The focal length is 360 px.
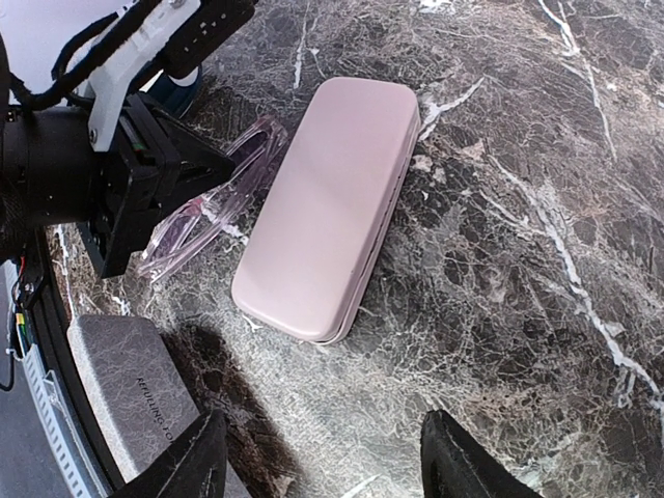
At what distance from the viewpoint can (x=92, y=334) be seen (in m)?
0.178

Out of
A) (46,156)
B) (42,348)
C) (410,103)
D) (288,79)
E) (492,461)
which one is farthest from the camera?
(42,348)

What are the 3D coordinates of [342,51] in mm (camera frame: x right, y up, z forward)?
(17, 162, 261)

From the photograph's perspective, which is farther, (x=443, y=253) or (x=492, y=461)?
(x=443, y=253)

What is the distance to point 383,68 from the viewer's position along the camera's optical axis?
0.797 ft

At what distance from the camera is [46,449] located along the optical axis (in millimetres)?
278

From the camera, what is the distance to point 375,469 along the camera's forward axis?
7.03 inches

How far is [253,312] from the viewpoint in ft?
0.644

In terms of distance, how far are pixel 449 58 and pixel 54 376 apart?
47.9cm

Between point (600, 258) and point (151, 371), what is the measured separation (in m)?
0.278

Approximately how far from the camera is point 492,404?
16.7cm

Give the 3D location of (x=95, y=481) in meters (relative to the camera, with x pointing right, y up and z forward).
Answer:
(-0.217, -0.222, 0.242)

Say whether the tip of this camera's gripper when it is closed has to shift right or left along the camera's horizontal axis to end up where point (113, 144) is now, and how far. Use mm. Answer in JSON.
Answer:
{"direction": "left", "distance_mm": 86}

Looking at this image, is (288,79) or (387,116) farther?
(288,79)

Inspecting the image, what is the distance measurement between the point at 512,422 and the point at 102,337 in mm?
241

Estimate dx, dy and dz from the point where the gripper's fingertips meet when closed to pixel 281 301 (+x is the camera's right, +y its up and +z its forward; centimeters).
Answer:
(-2.3, 2.4, 9.8)

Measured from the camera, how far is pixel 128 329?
0.205 metres

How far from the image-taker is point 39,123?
0.106m

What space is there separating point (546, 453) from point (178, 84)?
1.201 feet

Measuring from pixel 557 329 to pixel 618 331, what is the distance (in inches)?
1.59

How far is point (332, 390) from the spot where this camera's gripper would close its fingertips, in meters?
0.111

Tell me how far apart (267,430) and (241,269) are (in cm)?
10.5

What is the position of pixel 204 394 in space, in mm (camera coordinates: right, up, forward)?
(-83, -102, 228)

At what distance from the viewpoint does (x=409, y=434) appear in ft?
0.585

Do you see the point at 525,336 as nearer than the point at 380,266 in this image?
Yes

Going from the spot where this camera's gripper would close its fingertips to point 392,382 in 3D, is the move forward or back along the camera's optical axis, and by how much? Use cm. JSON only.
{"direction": "forward", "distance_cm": 9.6}

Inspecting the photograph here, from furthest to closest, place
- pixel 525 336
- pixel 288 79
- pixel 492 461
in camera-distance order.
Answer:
pixel 288 79 > pixel 525 336 > pixel 492 461
